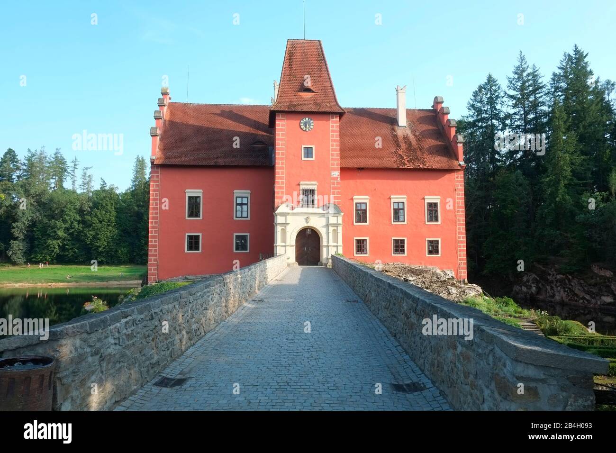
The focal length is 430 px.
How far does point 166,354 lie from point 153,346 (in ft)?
1.68

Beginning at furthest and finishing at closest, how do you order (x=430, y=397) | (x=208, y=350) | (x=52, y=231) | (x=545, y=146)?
1. (x=52, y=231)
2. (x=545, y=146)
3. (x=208, y=350)
4. (x=430, y=397)

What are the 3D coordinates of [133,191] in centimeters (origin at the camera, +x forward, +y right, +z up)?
(7119, -2902, 587)

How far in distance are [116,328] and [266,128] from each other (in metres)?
29.2

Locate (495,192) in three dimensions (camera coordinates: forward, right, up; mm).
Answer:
(39594, 17326, 3132)

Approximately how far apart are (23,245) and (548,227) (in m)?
60.7

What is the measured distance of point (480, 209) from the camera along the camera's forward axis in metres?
42.8

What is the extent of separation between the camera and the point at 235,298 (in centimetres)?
1151

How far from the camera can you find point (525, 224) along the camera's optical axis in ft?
123

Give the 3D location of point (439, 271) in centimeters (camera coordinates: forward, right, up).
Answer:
(2911, 897, -304)

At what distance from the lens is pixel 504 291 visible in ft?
125

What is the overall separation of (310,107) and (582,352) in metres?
26.1

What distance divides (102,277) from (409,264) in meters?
32.9

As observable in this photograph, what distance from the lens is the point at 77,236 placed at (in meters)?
58.6

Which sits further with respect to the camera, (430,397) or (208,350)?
(208,350)

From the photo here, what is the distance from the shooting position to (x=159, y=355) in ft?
20.0

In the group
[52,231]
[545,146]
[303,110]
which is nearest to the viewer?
[303,110]

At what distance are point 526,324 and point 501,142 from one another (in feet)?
106

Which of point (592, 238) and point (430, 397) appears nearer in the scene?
point (430, 397)

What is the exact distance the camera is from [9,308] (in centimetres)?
2783

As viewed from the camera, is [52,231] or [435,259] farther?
[52,231]

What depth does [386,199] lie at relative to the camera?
30281 millimetres

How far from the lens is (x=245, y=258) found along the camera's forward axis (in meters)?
29.6
